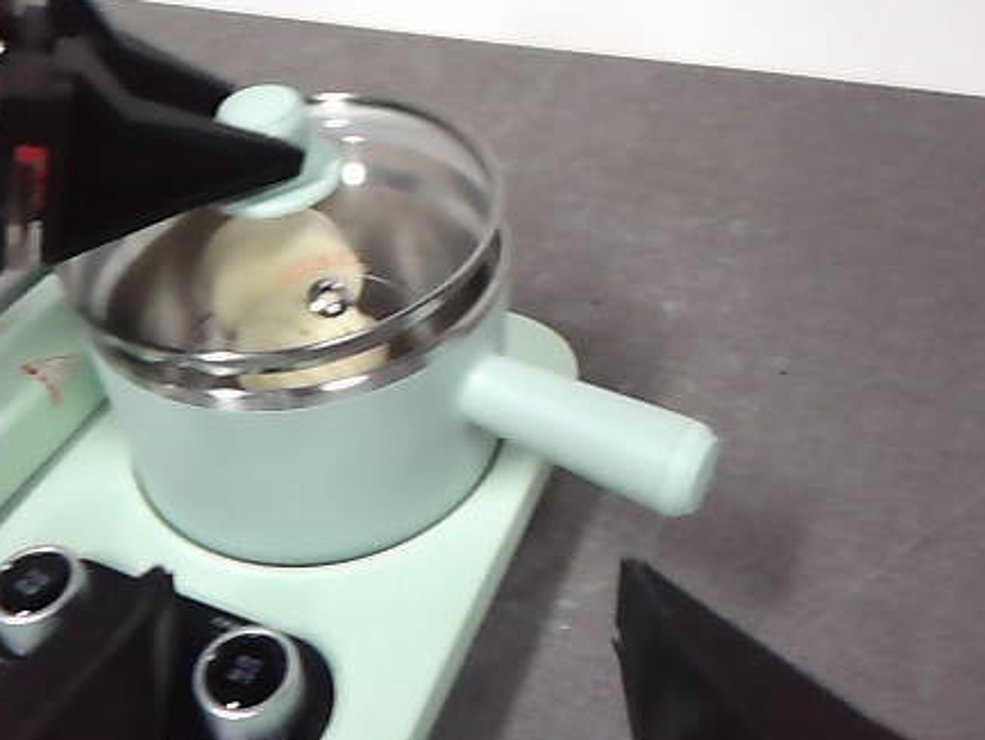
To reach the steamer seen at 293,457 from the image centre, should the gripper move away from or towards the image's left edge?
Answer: towards
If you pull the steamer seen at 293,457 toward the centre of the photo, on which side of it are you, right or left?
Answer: right
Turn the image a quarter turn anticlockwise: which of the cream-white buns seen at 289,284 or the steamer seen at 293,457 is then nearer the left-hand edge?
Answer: the cream-white buns
